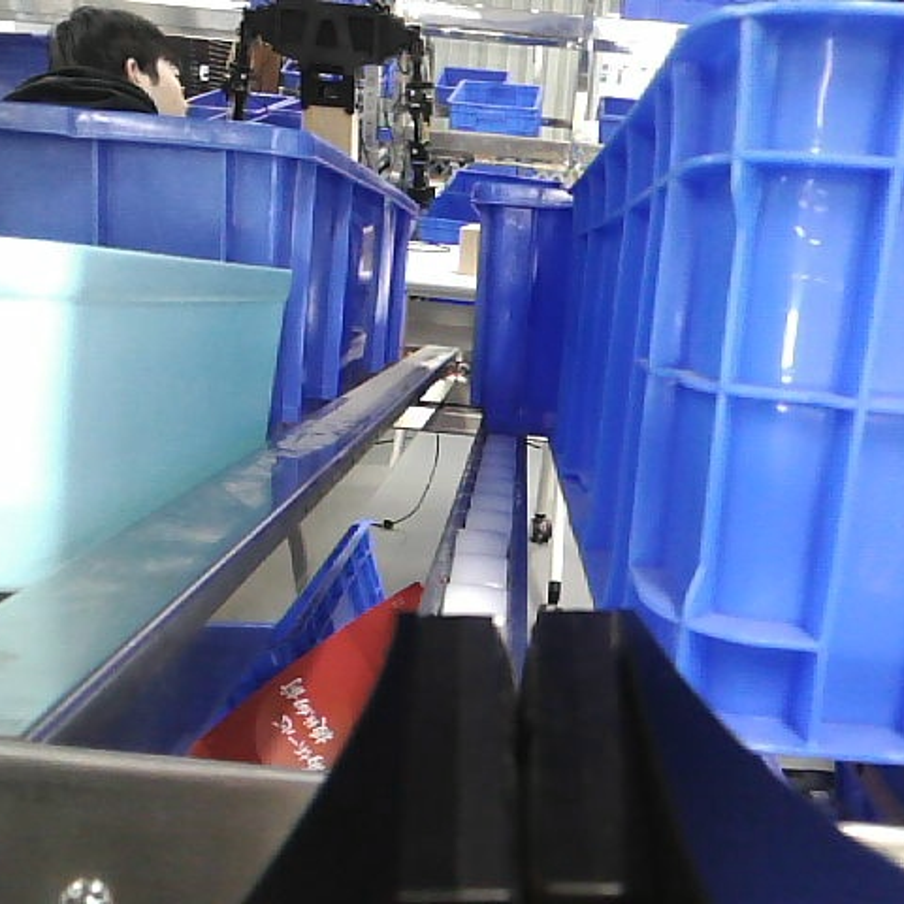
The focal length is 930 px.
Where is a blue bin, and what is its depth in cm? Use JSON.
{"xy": [526, 221], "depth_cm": 64.1}
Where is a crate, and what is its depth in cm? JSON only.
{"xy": [837, 443], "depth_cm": 21.3}
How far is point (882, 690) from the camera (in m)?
0.228
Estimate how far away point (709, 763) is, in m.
0.084
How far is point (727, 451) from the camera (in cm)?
21.8
